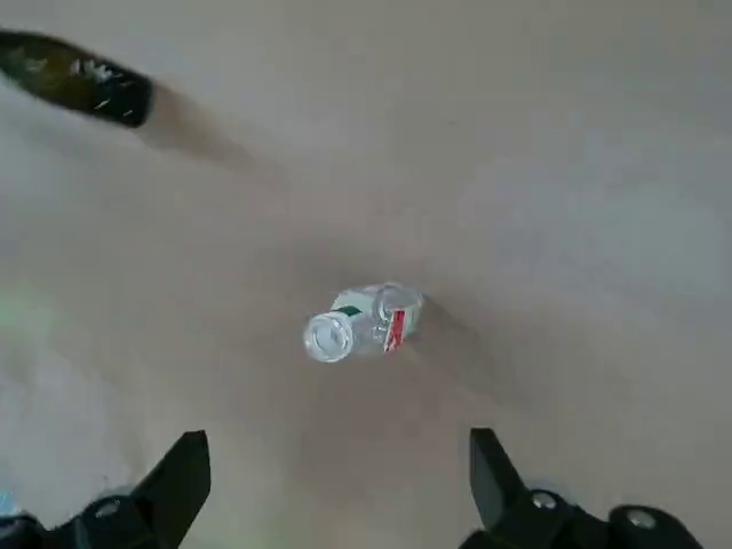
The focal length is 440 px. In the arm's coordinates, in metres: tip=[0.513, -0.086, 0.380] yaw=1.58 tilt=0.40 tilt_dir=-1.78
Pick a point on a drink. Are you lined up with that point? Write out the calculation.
Drink: at (359, 325)
Where the gripper would land: (488, 313)
Gap right in the image ≈ -0.091 m
Gap up in the image ≈ 0.003 m
Image right, in the arm's axes = (cos(yaw), sin(yaw)) = (cos(1.58), sin(1.58)) = (-0.009, 1.000)
Image up, in the arm's axes = (-sin(yaw), cos(yaw)) = (-1.000, -0.009)
Move = gap right * image right + gap up * image up = -0.091 * (-0.009, 1.000) + 0.003 * (-1.000, -0.009) = (-0.002, -0.091) m
New position = tip + move = (0.513, -0.086) + (-0.002, -0.091) = (0.511, -0.177) m
Length of the move = sqrt((-0.002)^2 + (-0.091)^2) = 0.091 m
Lined up (within 0.02 m)? 0.091 >= 0.02, so no
